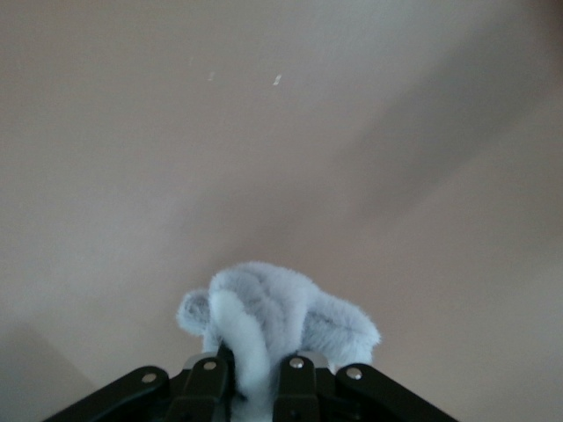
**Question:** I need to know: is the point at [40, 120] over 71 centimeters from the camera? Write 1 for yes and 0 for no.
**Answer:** 0

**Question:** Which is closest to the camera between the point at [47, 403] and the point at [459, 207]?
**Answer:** The point at [459, 207]

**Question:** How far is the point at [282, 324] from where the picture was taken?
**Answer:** ~14.0 centimeters

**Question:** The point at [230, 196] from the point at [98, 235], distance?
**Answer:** ~16.5 centimeters

